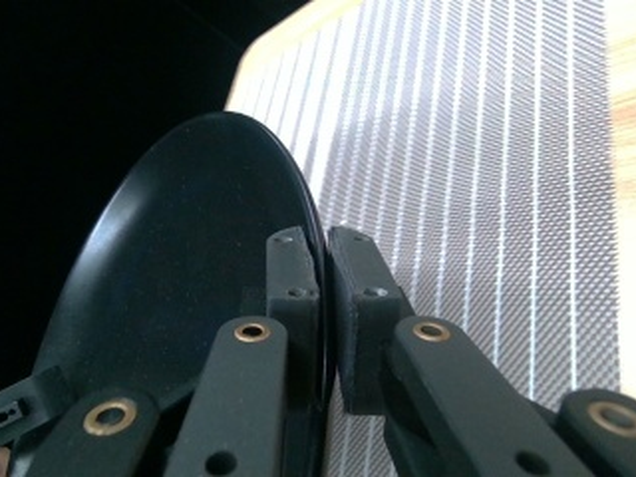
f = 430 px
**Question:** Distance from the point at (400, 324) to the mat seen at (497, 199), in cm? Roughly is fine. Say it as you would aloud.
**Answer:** fourteen centimetres

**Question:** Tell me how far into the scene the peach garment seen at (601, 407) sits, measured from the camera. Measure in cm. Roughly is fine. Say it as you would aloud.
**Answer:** no peach garment in this image

